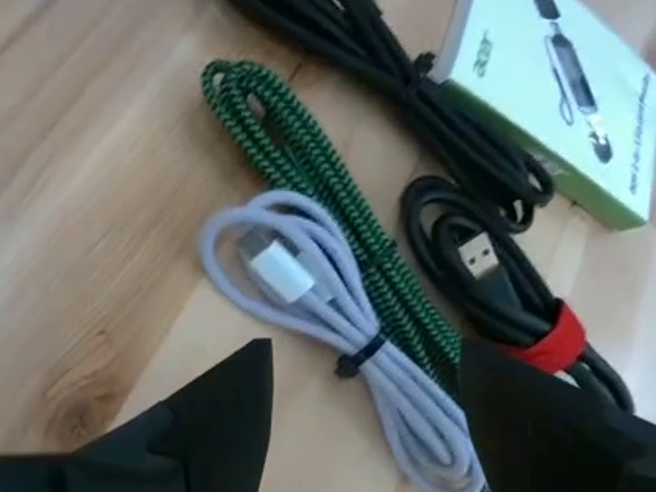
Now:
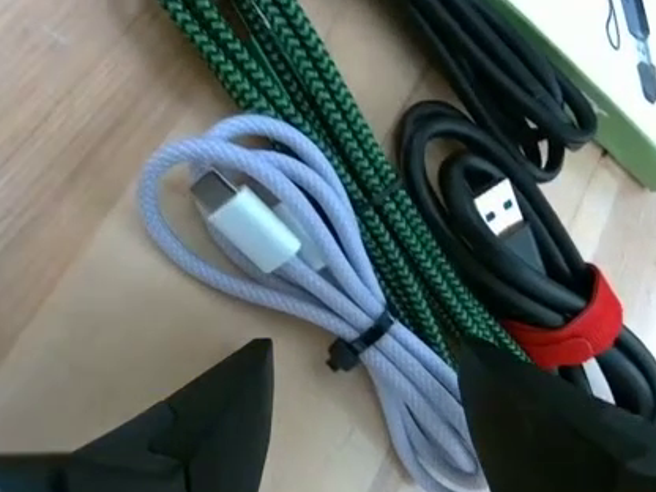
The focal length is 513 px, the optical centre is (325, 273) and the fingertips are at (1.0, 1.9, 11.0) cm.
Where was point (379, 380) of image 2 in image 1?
[375, 388]
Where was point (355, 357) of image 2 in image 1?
[356, 368]
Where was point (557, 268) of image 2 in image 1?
[530, 301]
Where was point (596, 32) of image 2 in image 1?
[553, 113]
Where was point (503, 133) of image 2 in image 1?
[484, 197]
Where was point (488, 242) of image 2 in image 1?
[468, 280]
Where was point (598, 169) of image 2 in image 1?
[570, 217]
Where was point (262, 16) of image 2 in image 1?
[293, 131]
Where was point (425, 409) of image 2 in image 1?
[413, 414]
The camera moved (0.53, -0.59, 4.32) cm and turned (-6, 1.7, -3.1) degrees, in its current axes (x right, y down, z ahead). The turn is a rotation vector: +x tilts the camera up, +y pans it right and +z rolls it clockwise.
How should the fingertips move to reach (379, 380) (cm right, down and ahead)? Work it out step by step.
Same point in image 1: (375, 388)
Lens distortion: small
Without the rotation = (375, 388) rotated by (6, -1.7, 3.1) degrees = (354, 335)
Parallax in y = 335 − 380 = -45 px
Pixels from centre = 335 − 273 = 62 px
Depth = (focal length × move down − pixels from centre × move ahead) / parallax = (513 × (-0.59) − 62 × 4.32) / (-45) = (-302.67 − 267.84) / (-45) = -570.51 / (-45) = 12.7 cm
Right of the camera = (x − centre x) × depth / focal length = (379 − 325) × 12.7 / 513 = 1.3 cm
Down from the camera = (y − centre y) × depth / focal length = (380 − 273) × 12.7 / 513 = 2.6 cm
Offset = (right, down, depth) − fingertips = (1.3, 2.6, 12.7) − (1.0, 1.9, 11.0) = (0.3, 0.7, 1.7) cm
Between the fingers? maybe
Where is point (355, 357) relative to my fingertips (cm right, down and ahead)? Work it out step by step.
Same point in image 1: (356, 368)
Lens distortion: small
Without the rotation = (356, 368) rotated by (6, -1.7, 3.1) degrees = (337, 314)
Parallax in y = 314 − 357 = -43 px
Pixels from centre = 314 − 273 = 41 px
Depth = (focal length × move down − pixels from centre × move ahead) / parallax = (513 × (-0.59) − 41 × 4.32) / (-43) = (-302.67 − 177.12) / (-43) = -479.79 / (-43) = 11.2 cm
Right of the camera = (x − centre x) × depth / focal length = (355 − 325) × 11.2 / 513 = 0.7 cm
Down from the camera = (y − centre y) × depth / focal length = (357 − 273) × 11.2 / 513 = 1.8 cm
Offset = (right, down, depth) − fingertips = (0.7, 1.8, 11.2) − (1.0, 1.9, 11.0) = (-0.3, -0.1, 0.2) cm
Between the fingers? yes
